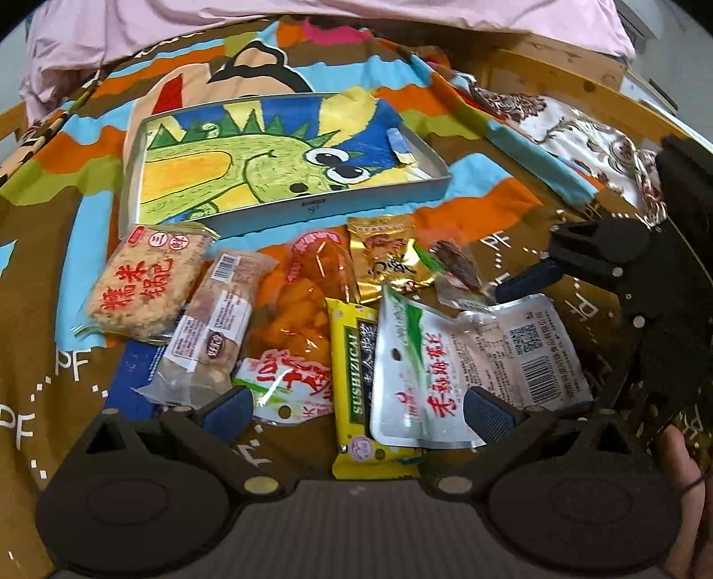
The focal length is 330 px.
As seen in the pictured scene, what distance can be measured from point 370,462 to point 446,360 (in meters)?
0.087

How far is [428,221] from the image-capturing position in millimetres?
321

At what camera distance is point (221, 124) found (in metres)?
0.382

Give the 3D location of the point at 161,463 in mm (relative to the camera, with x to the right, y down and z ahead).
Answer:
(-44, 35, 58)

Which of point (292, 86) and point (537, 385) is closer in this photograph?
point (537, 385)

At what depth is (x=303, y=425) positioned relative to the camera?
0.555ft

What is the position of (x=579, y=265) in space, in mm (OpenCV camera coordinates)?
(142, -28, 178)

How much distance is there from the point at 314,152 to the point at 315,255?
227 millimetres

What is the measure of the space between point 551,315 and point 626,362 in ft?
0.286

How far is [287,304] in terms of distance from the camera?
7.97 inches

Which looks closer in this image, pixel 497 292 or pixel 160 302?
pixel 160 302

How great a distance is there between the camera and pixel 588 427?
0.238ft

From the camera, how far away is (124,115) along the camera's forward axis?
33.7 centimetres

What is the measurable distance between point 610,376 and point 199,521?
17.2 cm

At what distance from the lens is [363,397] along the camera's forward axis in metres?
0.164

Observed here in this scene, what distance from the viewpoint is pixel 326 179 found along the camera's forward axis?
354mm

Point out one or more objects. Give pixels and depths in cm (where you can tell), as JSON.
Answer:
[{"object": "shallow dinosaur-print tray", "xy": [439, 185], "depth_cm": 34.1}, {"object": "yellow bar", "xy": [356, 379], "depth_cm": 16.8}, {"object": "orange snack bag", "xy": [308, 307], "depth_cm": 20.0}, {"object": "silver-green pouch", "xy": [450, 356], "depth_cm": 20.8}, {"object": "clear biscuit pack", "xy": [211, 332]}, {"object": "pink quilt", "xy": [312, 6]}]

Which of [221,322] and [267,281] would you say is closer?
[221,322]
